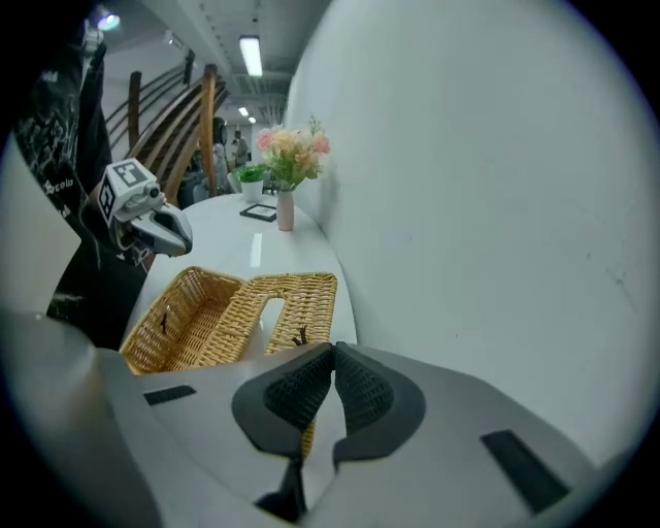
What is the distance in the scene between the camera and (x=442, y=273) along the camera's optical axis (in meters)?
0.155

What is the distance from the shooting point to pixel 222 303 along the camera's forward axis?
0.254m

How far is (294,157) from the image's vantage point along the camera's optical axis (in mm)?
323

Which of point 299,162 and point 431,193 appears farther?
point 299,162

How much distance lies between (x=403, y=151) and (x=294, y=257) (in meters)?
0.348

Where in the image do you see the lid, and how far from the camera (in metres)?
[306, 298], 0.171 metres

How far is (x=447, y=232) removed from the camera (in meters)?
0.145

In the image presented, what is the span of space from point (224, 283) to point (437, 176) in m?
0.326

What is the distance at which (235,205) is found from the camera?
0.652m

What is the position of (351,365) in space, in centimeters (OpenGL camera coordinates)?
(1.0, -5.8, -8.1)

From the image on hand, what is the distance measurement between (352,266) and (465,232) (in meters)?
0.256

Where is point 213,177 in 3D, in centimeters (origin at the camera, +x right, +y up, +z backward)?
(-217.2, 159.8, -220.3)

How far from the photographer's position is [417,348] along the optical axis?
0.634 feet

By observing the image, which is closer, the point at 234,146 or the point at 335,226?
the point at 335,226

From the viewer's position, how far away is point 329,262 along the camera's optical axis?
0.425 meters

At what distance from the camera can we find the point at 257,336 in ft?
0.798

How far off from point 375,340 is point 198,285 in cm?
35.0

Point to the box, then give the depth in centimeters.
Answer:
(193, 310), 22.2 centimeters

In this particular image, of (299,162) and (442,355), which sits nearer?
(442,355)
